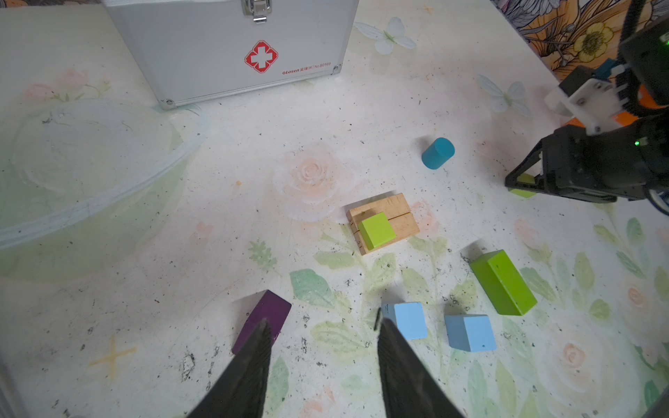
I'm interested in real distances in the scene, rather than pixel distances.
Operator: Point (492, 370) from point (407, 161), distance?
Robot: 0.24 m.
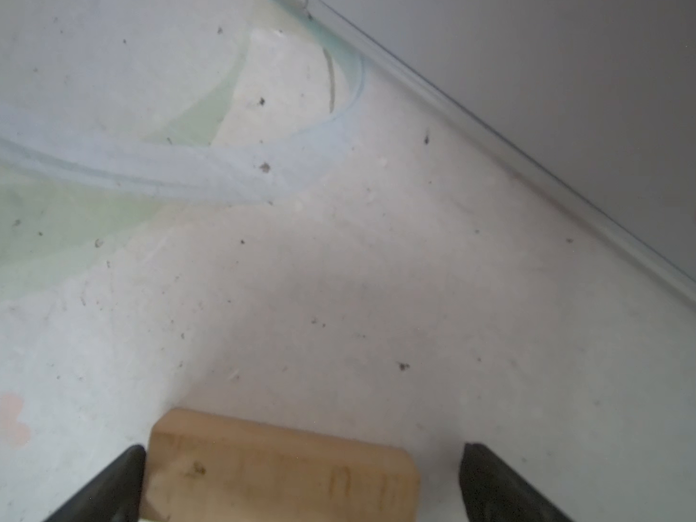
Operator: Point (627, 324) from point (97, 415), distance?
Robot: 0.17 m.
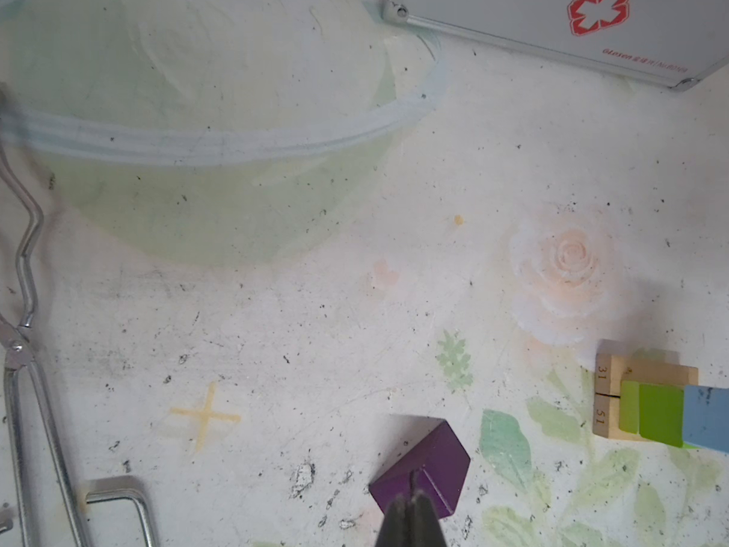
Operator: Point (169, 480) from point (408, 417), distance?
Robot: 0.13 m.
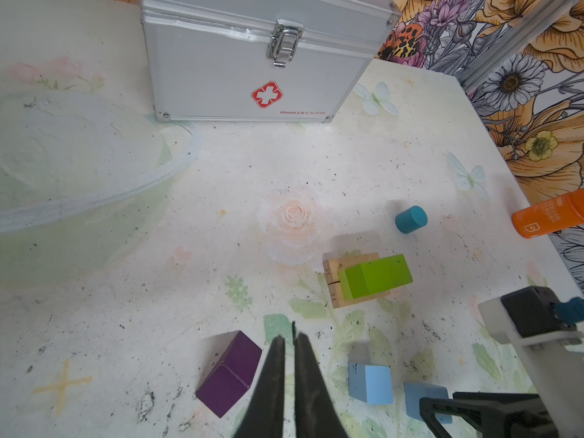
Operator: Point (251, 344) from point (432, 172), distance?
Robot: 0.41 m.
